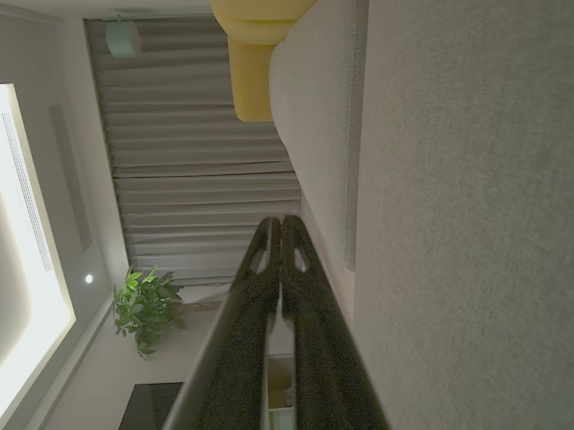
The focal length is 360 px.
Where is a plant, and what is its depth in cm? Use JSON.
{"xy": [147, 301], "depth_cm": 336.6}
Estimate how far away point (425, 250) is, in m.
0.229
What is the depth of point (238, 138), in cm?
375.3
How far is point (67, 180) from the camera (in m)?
3.484
